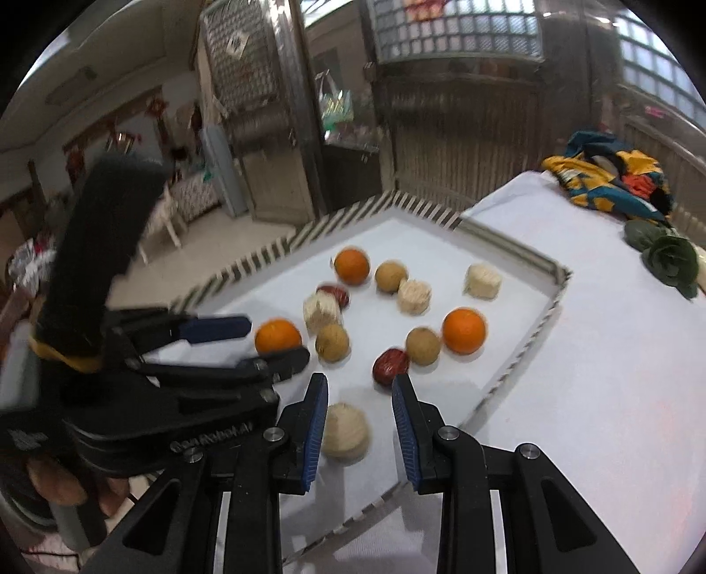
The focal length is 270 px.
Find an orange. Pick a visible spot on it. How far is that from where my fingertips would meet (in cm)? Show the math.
Where the fingertips would meet: at (357, 388), depth ≈ 12.9 cm
Orange: at (464, 330), depth ≈ 16.7 cm
Forward = object depth - fingertip depth = 16.7 - 12.9 = 3.8 cm
Right of the fingertips ≈ 7.0 cm
Down from the fingertips ≈ -2.6 cm
Total distance = √(forward² + right² + down²) = √(3.8² + 7.0² + (-2.6)²) = 8.4 cm
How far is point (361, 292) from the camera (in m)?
0.237
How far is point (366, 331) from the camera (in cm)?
20.6
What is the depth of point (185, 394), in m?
0.081
